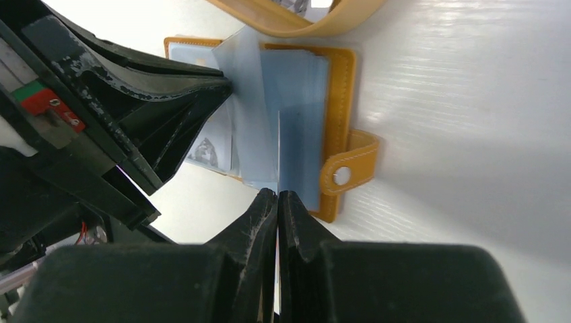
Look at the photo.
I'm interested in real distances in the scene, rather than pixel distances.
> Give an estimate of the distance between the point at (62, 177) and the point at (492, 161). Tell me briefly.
roughly 16.9 cm
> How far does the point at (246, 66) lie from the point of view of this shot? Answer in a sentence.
It's about 18.1 cm away.
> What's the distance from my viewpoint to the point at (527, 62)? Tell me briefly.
Looks like 11.1 cm.
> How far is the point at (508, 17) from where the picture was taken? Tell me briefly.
Somewhere near 11.0 cm.
